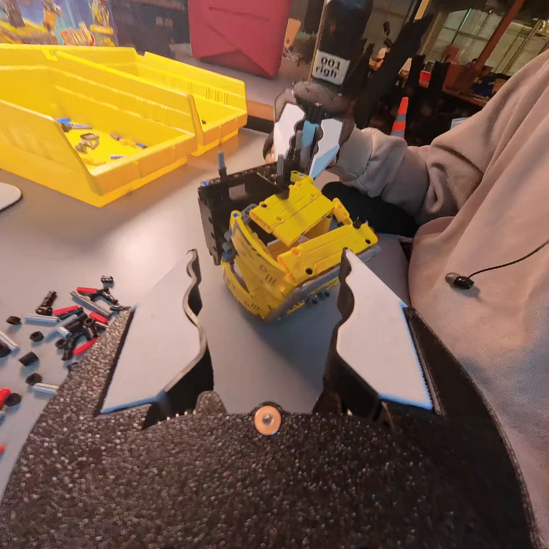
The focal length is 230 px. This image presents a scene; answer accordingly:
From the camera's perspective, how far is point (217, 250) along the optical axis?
186 mm

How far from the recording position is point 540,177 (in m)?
0.20

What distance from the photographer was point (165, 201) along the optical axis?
1.086ft

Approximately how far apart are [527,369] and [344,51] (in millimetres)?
340

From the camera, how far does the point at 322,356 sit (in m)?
0.21

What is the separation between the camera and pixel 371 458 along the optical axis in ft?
0.15

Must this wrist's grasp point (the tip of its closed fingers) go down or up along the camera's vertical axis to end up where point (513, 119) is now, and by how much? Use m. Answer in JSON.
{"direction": "up", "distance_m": 0.157}

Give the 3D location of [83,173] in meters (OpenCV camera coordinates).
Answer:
(-0.208, -0.110, 0.251)

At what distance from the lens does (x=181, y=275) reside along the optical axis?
10.7 centimetres

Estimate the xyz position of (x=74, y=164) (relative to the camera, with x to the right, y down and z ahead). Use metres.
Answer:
(-0.214, -0.117, 0.246)

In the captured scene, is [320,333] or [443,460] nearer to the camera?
[443,460]

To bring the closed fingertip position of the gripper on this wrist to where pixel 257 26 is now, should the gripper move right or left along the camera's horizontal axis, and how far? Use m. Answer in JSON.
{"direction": "left", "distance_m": 0.055}

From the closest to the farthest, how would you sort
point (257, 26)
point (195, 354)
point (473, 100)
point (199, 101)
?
point (195, 354) < point (199, 101) < point (257, 26) < point (473, 100)

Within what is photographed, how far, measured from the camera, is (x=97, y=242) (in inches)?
10.05

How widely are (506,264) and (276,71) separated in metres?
1.01

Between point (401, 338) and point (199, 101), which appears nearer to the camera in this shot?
point (401, 338)

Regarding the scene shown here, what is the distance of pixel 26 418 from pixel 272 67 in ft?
3.56

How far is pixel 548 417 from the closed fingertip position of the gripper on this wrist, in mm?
220

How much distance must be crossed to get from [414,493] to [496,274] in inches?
9.36

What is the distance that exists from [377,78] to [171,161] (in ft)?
4.07

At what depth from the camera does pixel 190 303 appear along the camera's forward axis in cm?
9.4

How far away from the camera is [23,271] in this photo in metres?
0.21

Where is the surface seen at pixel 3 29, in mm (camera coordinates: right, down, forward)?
(-432, -391, 368)

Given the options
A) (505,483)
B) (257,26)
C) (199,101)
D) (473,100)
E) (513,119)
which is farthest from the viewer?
(473,100)

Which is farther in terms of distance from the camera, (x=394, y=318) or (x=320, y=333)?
(x=320, y=333)

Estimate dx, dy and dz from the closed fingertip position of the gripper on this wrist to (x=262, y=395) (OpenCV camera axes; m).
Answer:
(-0.010, 0.110, 0.029)
